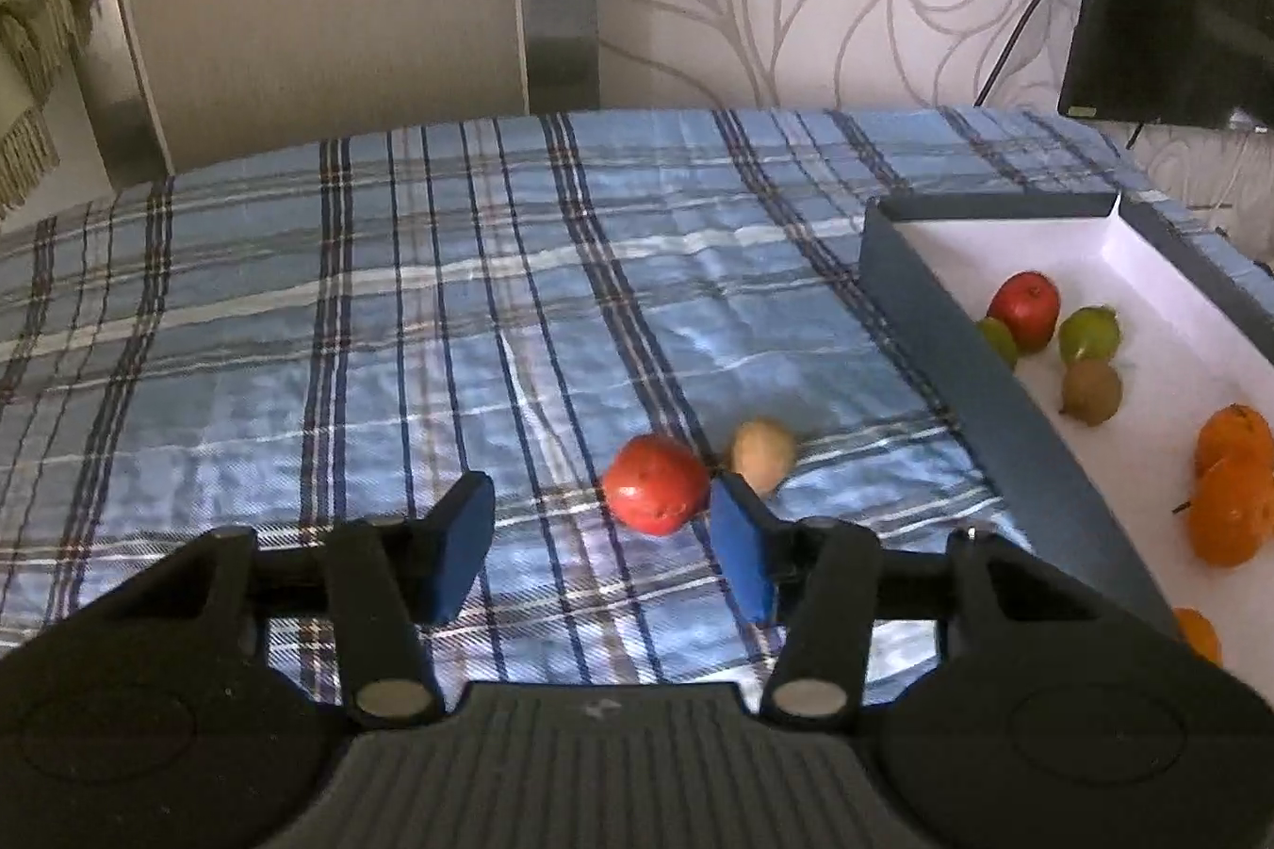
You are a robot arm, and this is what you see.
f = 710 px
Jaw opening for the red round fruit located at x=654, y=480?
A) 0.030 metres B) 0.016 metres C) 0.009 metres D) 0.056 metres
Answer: A
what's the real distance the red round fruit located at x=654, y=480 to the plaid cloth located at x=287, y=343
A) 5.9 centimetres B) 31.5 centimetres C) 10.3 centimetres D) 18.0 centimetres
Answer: D
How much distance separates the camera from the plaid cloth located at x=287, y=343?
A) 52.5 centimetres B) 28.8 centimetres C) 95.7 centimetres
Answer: B
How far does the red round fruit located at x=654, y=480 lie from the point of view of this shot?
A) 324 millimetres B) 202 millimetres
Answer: B
